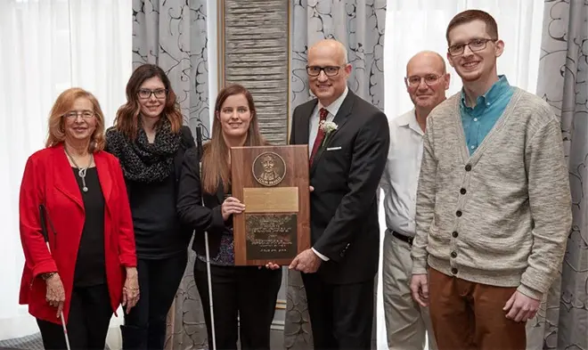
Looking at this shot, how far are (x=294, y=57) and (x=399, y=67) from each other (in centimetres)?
62

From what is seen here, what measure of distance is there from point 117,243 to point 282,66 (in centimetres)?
149

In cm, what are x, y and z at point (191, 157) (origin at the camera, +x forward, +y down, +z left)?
(222, -8, 45)

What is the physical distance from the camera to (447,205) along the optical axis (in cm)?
172

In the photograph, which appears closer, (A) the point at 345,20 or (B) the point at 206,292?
(B) the point at 206,292

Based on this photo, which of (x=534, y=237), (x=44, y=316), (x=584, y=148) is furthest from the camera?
(x=584, y=148)

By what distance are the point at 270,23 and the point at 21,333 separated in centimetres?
273

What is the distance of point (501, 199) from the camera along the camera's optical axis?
1598 millimetres

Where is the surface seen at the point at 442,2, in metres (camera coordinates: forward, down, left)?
(2.88, -0.99, -0.85)

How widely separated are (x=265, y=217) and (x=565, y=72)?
1.78m

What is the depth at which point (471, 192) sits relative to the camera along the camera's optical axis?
1.65 meters

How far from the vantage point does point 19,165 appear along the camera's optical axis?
11.5 ft

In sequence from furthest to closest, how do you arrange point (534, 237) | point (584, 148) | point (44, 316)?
point (584, 148) > point (44, 316) > point (534, 237)

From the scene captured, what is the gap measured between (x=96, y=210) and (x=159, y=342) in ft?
2.47

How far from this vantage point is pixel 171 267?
230 cm

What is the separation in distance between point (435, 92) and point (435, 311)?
0.97 meters

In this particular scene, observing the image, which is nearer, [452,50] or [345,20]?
[452,50]

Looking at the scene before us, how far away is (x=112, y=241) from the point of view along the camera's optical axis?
2092 millimetres

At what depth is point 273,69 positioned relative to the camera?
3053 mm

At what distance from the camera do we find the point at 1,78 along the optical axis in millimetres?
3488

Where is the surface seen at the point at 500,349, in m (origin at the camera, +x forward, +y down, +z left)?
(1.66, 0.58, -0.68)

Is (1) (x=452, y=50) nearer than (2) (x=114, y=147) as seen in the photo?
Yes

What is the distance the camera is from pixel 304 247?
2.09 metres
